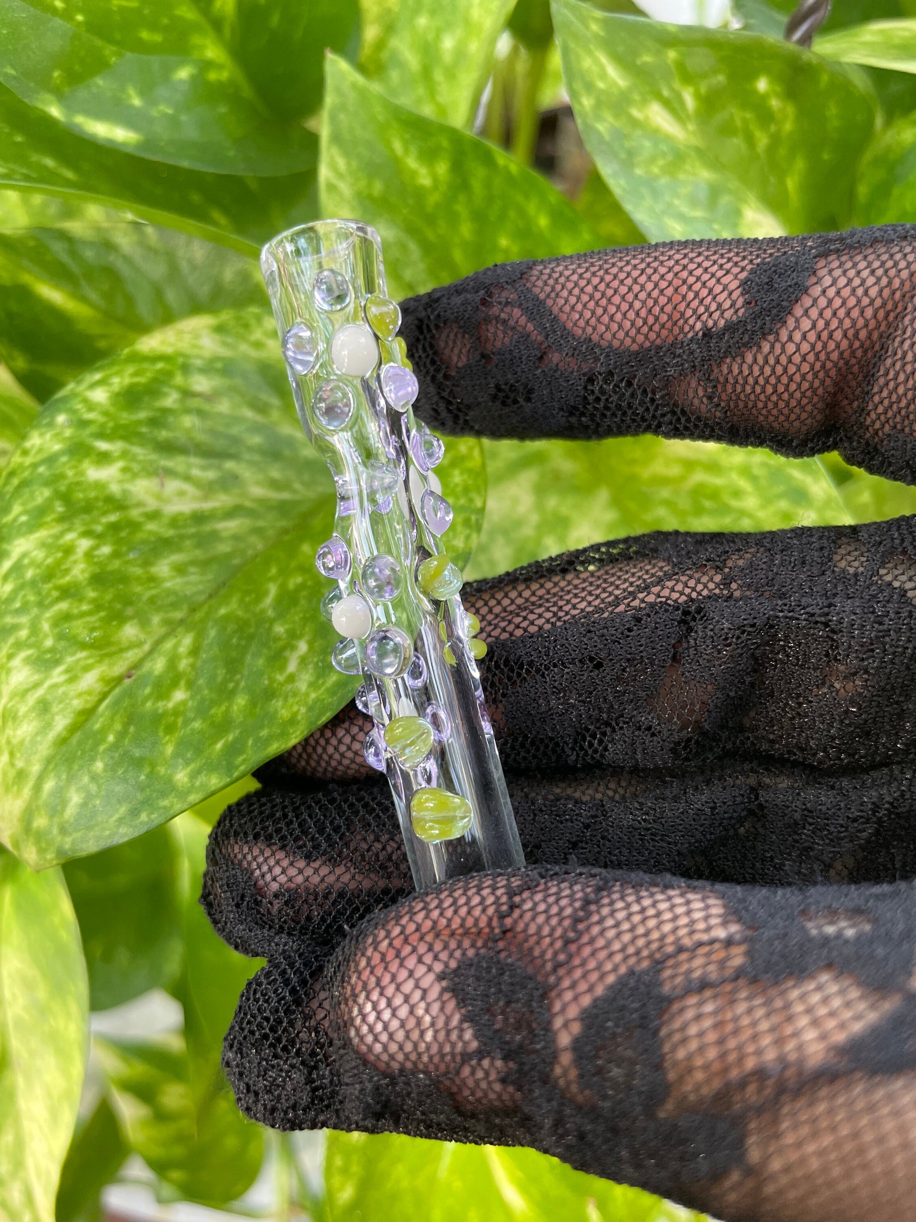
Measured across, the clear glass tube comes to 1.1cm.
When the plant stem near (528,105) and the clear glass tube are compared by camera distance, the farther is the plant stem.
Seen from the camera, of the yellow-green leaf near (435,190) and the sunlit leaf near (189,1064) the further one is the sunlit leaf.
